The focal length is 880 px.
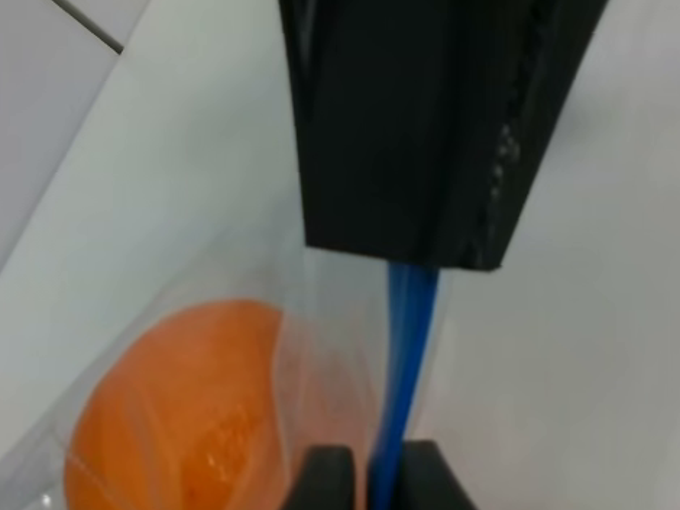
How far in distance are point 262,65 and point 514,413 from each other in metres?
0.199

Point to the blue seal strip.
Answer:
[405,322]

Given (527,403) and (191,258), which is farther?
(191,258)

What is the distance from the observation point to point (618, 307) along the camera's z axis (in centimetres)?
24.4

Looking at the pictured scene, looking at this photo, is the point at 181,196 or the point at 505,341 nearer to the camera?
the point at 505,341

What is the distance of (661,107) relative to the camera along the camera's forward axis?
0.834 ft

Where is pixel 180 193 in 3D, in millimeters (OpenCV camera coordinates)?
(-69, -27, 382)

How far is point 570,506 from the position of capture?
9.25 inches

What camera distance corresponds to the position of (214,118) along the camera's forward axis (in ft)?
1.277

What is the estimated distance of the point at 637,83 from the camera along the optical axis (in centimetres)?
26.1

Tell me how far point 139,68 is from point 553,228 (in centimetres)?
26.5

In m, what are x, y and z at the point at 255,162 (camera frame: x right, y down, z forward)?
(-0.034, -0.037, 0.357)

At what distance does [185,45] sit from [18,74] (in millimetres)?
79

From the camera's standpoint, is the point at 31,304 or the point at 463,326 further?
the point at 31,304

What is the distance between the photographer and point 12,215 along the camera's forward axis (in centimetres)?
44.2

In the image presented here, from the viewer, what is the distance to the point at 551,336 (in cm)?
25.3

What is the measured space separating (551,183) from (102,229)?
226mm

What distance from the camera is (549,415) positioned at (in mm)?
246

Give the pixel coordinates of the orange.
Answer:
[178,441]
